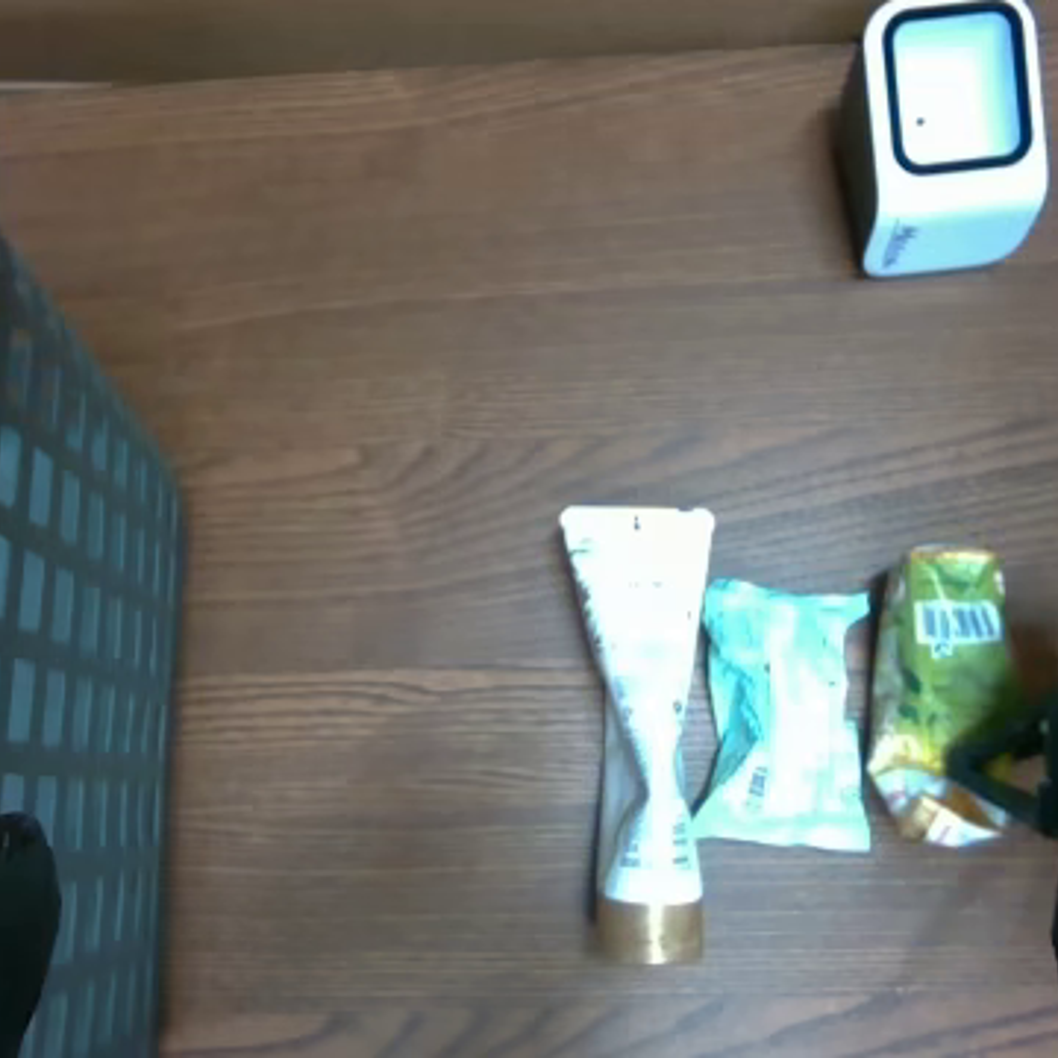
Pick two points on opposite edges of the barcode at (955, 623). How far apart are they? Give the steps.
Real span ≈ 3.9 cm
Endpoints: (915, 623), (1000, 623)
Span in pixels = 1000 - 915 = 85 px
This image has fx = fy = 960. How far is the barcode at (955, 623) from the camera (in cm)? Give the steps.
Distance = focal length · real span / span in pixels = 960 · 3.9 / 85 = 44.0 cm
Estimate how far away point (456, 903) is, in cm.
46.3
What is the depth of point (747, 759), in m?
0.444
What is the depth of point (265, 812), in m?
0.478
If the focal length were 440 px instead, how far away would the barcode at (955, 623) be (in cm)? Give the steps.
Distance = focal length · real span / span in pixels = 440 · 3.9 / 85 = 20.2 cm
